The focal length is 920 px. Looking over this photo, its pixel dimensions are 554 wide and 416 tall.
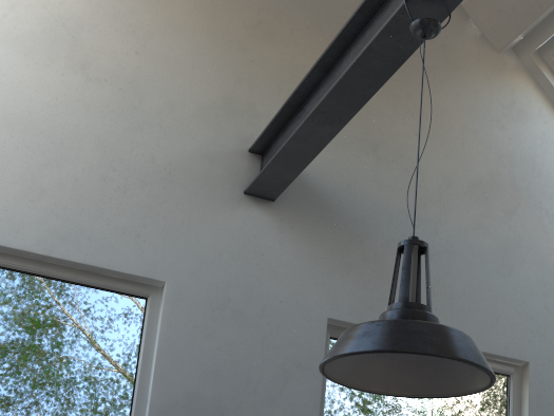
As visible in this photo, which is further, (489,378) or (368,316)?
(368,316)

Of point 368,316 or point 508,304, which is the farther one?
point 508,304

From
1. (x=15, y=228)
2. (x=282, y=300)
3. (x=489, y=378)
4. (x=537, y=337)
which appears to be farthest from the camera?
(x=537, y=337)

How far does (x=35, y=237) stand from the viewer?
3488mm

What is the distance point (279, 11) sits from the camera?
428 centimetres

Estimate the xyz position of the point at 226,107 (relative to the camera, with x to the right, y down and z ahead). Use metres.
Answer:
(-0.21, -0.42, 4.00)

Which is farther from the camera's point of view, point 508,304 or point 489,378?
point 508,304

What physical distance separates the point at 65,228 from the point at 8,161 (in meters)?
0.33

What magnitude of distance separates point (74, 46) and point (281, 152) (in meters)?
0.99

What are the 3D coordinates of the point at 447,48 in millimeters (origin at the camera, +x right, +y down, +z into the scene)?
(819, -743, 4556)

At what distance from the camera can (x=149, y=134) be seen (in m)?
3.82

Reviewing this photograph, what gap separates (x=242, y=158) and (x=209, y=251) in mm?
450

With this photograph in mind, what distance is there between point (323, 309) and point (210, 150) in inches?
31.7

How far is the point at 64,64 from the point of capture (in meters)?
3.80

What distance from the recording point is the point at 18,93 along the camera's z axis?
12.1ft

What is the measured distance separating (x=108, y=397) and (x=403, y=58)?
1.65 m

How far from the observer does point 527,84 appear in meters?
4.65

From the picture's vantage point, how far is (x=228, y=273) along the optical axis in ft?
12.2

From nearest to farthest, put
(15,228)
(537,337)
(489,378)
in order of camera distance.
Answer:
(489,378), (15,228), (537,337)

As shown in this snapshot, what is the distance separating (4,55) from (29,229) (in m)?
0.72

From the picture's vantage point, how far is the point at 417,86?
4.41 meters

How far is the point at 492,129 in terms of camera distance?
4.48m

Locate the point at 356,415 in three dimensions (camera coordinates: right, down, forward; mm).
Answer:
(325, 858, 3771)
